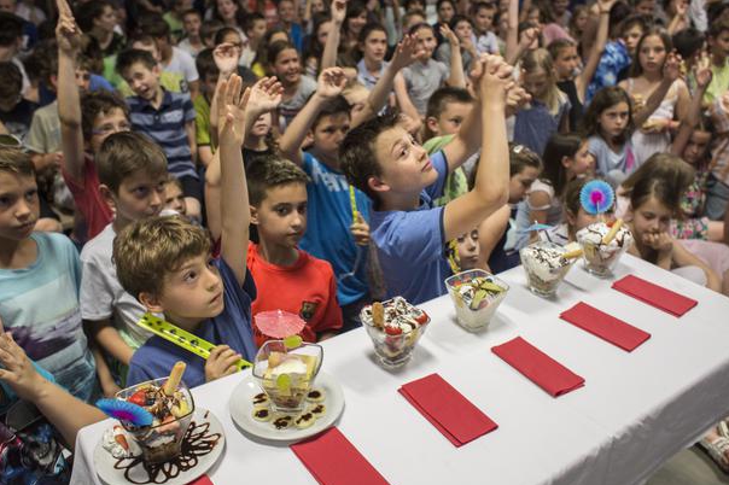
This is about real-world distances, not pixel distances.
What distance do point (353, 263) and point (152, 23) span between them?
3.13 metres

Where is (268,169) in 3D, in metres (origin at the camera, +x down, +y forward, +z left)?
(-0.26, 1.94, 0.34)

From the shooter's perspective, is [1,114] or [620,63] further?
[620,63]

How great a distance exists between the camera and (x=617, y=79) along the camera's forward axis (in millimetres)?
4820

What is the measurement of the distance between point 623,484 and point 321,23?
441 cm

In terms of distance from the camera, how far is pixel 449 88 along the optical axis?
3.05m

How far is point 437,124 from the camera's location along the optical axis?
307cm

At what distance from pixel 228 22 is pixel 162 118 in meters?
2.88

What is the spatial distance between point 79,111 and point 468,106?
187 cm

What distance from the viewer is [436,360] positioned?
4.36ft

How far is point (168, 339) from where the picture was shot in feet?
4.48

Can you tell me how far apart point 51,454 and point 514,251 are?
1989 millimetres

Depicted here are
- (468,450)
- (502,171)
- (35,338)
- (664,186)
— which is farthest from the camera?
(664,186)

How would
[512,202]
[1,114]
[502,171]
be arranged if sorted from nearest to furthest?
[502,171], [512,202], [1,114]

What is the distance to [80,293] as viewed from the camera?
1.89 m

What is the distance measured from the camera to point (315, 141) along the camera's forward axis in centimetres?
258

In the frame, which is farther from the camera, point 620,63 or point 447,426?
point 620,63

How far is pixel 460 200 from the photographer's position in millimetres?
1513

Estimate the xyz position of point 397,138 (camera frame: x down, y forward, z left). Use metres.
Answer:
(-0.32, 1.68, -0.10)

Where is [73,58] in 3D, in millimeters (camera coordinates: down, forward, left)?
(-797, 2387, 1260)

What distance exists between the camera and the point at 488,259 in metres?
2.41

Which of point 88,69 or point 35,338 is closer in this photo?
point 35,338

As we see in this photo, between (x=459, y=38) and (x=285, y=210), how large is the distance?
12.7 ft
